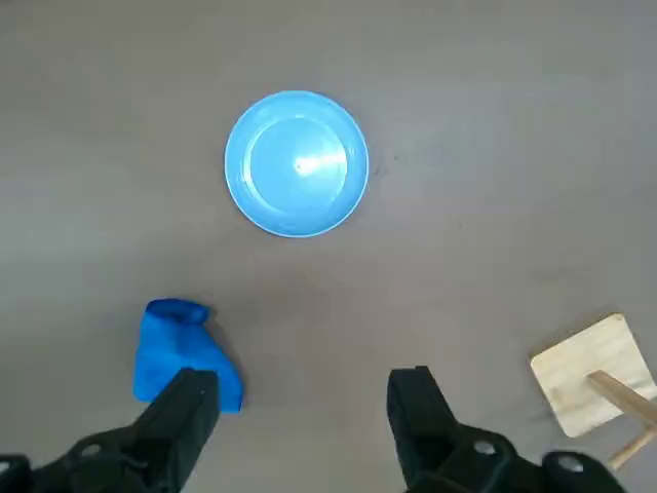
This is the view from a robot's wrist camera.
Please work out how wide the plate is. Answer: 19.8 cm.
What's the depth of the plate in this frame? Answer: 56.4 cm.
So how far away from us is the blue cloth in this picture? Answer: 56.2 cm.
